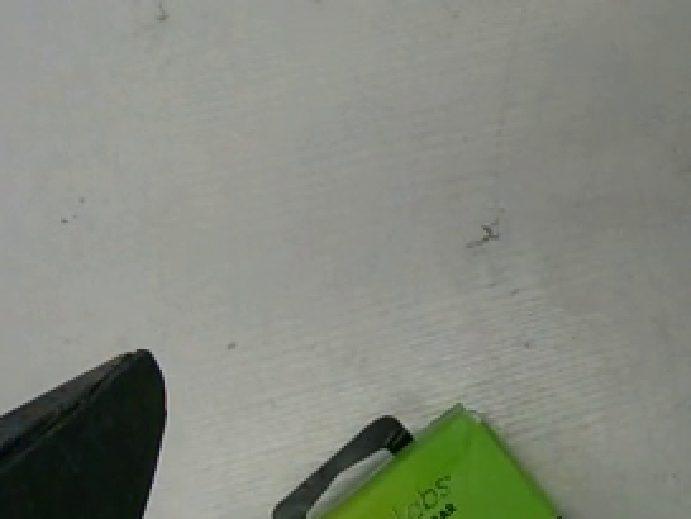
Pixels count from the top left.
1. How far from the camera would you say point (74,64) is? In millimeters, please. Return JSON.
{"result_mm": 436}
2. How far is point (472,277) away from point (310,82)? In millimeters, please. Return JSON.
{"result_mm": 106}
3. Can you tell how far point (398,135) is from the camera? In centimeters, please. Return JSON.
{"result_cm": 39.9}
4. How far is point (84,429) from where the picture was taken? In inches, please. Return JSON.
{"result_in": 4.9}
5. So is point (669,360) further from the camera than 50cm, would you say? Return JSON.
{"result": false}
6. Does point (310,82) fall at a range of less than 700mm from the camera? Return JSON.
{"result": true}
